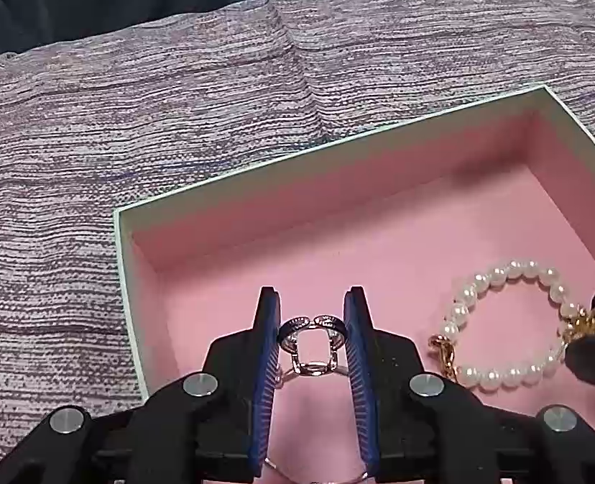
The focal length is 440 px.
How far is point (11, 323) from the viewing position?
0.548 feet

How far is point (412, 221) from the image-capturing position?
200 mm

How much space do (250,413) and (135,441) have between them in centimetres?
2.3

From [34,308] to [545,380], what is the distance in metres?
0.223

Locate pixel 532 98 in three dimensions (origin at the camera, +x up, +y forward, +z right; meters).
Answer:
(0.065, 0.180, 0.111)

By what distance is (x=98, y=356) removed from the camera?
166 millimetres

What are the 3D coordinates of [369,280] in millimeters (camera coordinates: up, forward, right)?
(-17, 188, 31)

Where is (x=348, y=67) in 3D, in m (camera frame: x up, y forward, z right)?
(0.106, 0.255, 0.031)

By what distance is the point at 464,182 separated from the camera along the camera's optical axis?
0.209m

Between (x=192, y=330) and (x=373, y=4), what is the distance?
0.269 m

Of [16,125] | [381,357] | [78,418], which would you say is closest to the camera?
[78,418]

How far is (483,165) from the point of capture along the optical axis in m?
0.209

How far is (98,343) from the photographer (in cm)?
16.9

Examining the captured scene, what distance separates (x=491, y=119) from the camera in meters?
0.182

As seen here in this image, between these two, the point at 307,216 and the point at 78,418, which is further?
the point at 307,216

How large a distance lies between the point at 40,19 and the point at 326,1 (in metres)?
0.494

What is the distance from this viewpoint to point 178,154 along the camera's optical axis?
22.6 centimetres

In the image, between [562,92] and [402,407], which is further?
[562,92]

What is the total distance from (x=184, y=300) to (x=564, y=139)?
188 mm

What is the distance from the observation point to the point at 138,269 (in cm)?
15.9

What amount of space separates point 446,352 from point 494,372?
0.022 meters

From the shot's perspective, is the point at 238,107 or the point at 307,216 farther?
the point at 238,107

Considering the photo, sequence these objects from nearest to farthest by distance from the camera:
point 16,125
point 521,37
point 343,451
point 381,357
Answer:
1. point 381,357
2. point 343,451
3. point 16,125
4. point 521,37
